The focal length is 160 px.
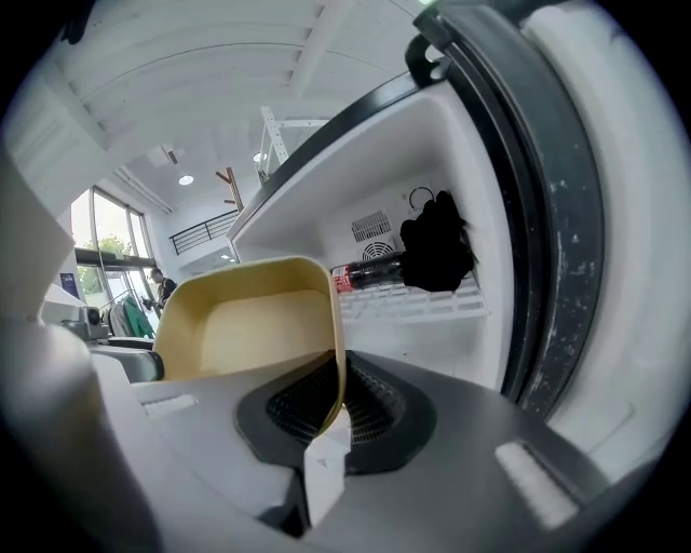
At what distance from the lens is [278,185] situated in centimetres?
16.9

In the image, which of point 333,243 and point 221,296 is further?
point 333,243

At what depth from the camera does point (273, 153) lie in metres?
0.907

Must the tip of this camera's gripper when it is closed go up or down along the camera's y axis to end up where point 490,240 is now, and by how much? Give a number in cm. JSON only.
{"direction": "up", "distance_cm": 7.7}

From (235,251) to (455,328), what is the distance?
50.1 cm

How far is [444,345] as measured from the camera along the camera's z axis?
1.118 feet

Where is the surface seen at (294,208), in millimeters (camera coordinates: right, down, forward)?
(-76, -95, 235)

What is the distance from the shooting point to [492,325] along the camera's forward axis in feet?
0.419

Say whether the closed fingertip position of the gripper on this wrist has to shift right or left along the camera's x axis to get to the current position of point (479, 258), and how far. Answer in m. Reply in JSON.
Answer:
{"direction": "right", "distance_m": 0.151}

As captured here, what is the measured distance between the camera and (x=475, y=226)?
0.130 m

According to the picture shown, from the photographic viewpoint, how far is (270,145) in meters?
0.817

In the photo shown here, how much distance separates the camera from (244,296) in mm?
149

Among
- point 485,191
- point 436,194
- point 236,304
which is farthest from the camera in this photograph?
point 436,194

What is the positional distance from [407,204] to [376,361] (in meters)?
0.291

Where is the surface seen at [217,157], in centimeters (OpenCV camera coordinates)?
(-368.9, -333.0, 345.6)

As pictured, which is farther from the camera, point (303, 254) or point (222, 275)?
point (303, 254)

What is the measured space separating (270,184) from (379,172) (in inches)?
5.76

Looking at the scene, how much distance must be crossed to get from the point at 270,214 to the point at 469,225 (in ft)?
0.849

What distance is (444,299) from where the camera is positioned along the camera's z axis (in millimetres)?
191

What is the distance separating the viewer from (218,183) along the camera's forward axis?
455.2 centimetres

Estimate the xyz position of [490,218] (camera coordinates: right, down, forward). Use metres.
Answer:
(0.102, -0.037, 0.088)

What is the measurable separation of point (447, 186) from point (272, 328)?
0.314 m

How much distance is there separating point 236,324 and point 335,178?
0.641 feet

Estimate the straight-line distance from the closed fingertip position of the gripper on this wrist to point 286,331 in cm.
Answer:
5.5

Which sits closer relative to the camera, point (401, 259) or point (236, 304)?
point (236, 304)

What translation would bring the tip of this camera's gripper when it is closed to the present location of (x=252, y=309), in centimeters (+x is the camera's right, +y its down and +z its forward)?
(-8.4, -1.5, 4.0)

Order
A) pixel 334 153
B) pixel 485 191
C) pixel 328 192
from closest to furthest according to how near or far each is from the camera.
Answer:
pixel 485 191, pixel 334 153, pixel 328 192
